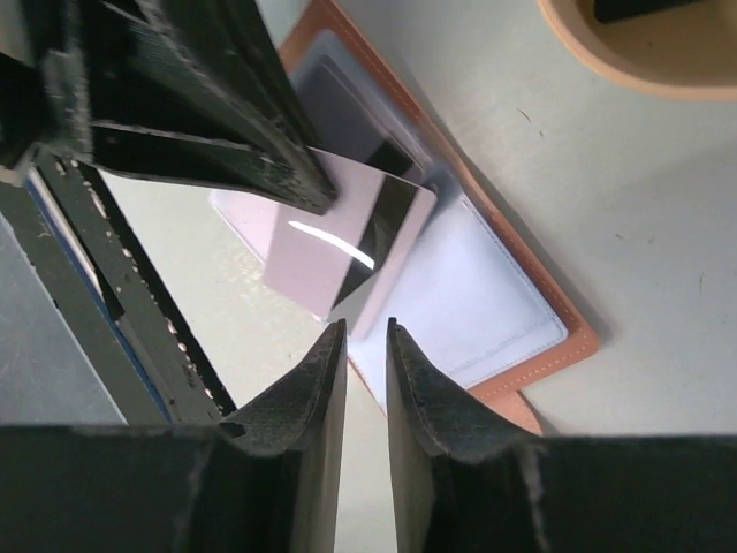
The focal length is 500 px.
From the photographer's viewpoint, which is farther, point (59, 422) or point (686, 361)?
point (59, 422)

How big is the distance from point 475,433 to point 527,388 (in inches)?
5.13

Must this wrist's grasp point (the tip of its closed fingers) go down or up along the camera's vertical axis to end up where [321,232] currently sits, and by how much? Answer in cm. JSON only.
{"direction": "up", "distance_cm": 3.4}

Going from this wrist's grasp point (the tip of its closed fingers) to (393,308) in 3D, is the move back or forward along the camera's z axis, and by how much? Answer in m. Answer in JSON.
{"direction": "forward", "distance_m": 0.056}

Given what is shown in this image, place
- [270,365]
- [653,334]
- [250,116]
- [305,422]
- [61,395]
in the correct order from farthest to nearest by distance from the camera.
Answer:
[61,395] → [270,365] → [653,334] → [250,116] → [305,422]

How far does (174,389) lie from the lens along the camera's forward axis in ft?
1.083

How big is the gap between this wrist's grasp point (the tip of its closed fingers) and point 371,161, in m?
0.063

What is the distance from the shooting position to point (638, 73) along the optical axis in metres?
0.103

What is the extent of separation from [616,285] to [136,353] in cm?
30.3

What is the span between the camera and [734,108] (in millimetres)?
129

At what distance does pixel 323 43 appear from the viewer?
0.569 feet

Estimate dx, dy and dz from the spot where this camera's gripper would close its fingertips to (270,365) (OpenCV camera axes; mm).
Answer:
(-53, 32, 121)

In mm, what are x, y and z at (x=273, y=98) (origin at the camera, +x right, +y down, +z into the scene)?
(-28, -52, 145)

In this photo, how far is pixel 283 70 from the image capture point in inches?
5.86

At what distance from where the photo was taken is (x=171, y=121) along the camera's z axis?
0.482 feet

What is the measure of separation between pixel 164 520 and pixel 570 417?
184mm

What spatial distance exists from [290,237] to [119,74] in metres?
0.086

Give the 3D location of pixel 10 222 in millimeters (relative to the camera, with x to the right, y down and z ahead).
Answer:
(-264, -40, 363)

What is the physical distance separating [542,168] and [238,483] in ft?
0.485

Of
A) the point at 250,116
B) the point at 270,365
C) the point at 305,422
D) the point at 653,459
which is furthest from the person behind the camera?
the point at 270,365

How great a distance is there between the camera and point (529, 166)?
16.2 cm

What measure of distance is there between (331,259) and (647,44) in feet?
0.413

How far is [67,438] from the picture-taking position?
0.033 meters

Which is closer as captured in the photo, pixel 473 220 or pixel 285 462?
pixel 285 462

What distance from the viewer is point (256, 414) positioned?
3.19 inches

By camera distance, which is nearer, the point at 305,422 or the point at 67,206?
the point at 305,422

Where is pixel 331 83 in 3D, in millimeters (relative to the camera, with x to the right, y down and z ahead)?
(-13, -67, 172)
